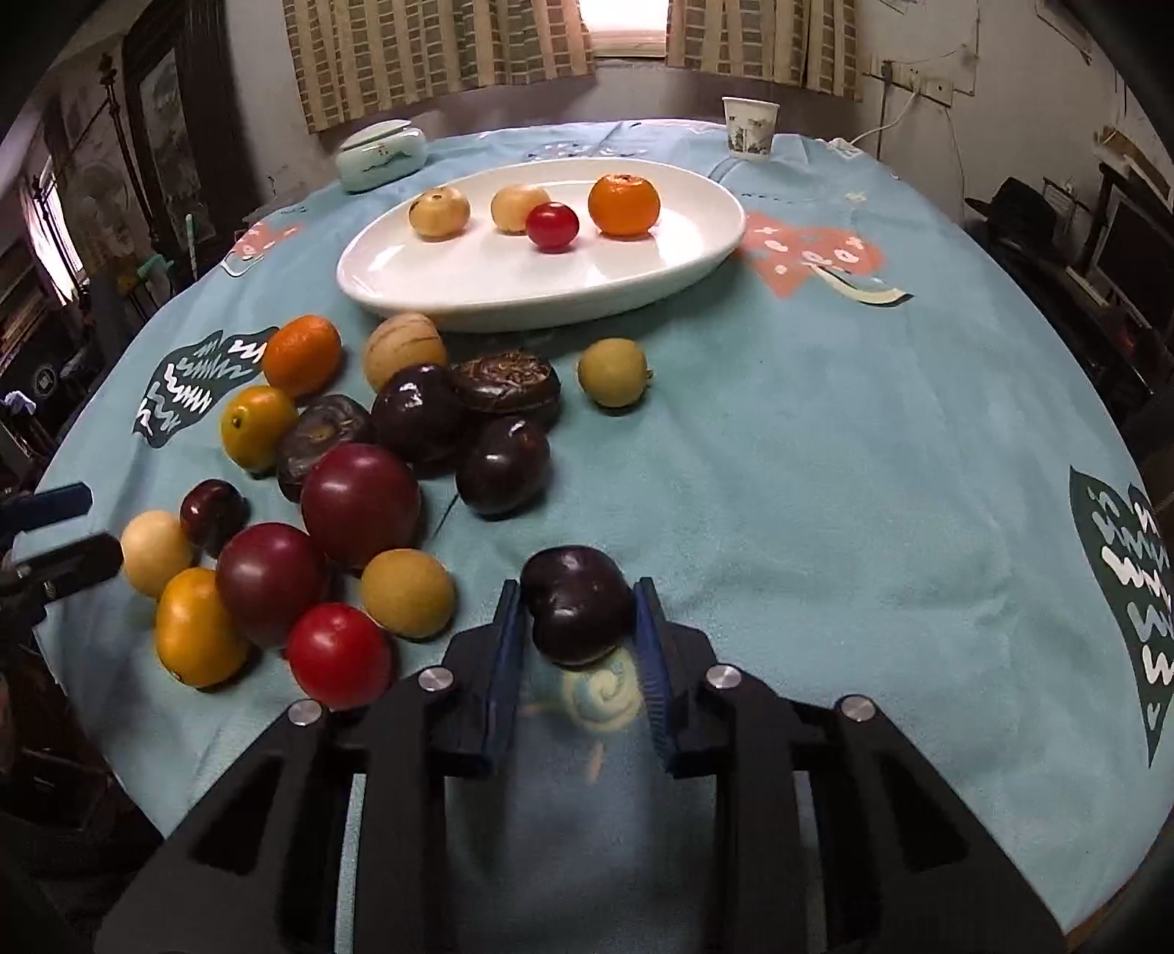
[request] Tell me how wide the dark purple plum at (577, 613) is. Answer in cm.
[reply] 3 cm.
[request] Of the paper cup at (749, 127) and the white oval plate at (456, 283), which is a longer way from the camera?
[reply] The paper cup.
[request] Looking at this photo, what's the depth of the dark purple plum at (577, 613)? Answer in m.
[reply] 0.11 m.
